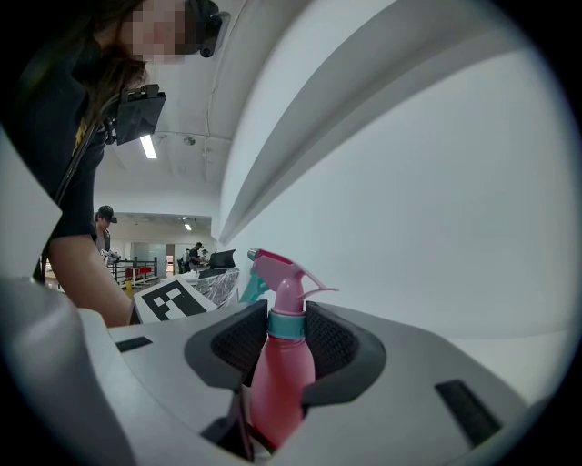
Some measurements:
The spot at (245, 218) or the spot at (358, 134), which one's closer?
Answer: The spot at (358, 134).
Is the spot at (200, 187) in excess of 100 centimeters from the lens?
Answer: Yes.
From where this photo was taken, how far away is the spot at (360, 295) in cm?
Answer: Roughly 34.0 centimeters.
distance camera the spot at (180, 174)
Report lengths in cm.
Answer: Roughly 280.3 centimeters.
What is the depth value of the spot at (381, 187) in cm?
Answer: Roughly 29.4 centimeters.
